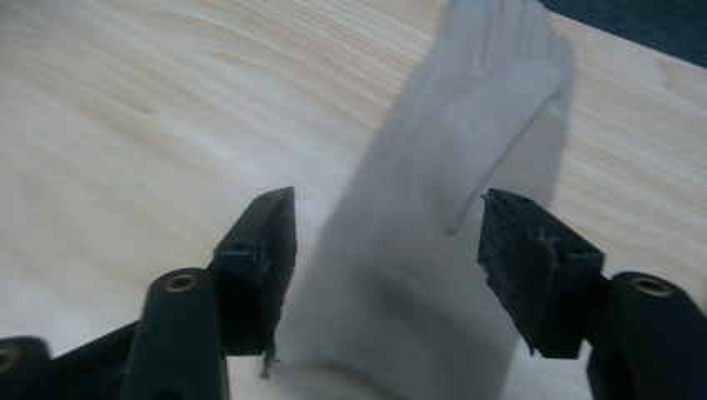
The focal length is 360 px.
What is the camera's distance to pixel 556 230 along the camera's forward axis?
77 millimetres

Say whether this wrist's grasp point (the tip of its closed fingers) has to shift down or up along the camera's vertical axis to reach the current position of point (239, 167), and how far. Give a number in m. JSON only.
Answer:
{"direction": "up", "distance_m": 0.022}

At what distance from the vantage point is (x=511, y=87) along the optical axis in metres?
0.184

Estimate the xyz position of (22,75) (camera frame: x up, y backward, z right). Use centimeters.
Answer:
(6.8, -19.8, -18.2)

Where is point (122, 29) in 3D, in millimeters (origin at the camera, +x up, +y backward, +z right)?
(102, -215, -138)

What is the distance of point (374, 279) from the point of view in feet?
0.503

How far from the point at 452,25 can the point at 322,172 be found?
0.129 m

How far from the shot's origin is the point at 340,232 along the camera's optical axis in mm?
162

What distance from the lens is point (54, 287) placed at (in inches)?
5.89

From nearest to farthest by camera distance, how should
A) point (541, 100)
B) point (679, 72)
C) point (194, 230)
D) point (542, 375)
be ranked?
point (542, 375) < point (194, 230) < point (541, 100) < point (679, 72)

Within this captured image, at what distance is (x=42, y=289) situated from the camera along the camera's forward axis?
0.149m

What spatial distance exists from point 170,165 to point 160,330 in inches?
5.45

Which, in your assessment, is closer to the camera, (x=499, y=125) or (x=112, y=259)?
(x=112, y=259)

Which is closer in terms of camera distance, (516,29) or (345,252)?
(345,252)

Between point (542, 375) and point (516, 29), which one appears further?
point (516, 29)

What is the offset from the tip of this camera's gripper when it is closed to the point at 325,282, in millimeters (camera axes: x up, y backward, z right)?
(-28, -40, -20)

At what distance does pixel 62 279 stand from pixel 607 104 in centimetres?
27.8

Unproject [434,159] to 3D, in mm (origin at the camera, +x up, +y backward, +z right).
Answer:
(20, -179, 40)

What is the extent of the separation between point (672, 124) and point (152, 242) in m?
0.267

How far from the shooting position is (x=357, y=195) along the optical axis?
17.0 cm

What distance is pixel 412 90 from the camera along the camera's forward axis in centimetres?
19.8

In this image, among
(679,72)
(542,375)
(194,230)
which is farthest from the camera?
(679,72)

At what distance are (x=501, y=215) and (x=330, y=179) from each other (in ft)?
0.315

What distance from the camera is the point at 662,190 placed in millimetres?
174

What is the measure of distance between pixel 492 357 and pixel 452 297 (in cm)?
2.6

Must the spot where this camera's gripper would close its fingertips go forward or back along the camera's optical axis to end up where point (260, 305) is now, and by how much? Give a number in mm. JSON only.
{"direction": "back", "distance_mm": 40}

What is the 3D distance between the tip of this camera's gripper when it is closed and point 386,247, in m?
0.049
